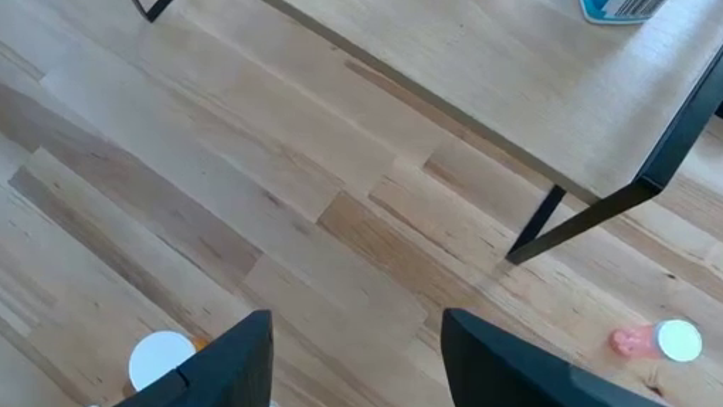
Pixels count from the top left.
Question: How should the TCP move vertically in its camera image, up or down, to point straight at the small pink white-capped bottle seen at (669, 339)?
Answer: In the picture, down.

Question: How much lateral travel brings the tool tip in line with the small pink white-capped bottle seen at (669, 339)?
Answer: From here, 211 millimetres to the right.

Question: What's the along-axis gap between the gripper tips and the small pink white-capped bottle seen at (669, 339)?
Answer: Roughly 156 millimetres ahead of the tips.

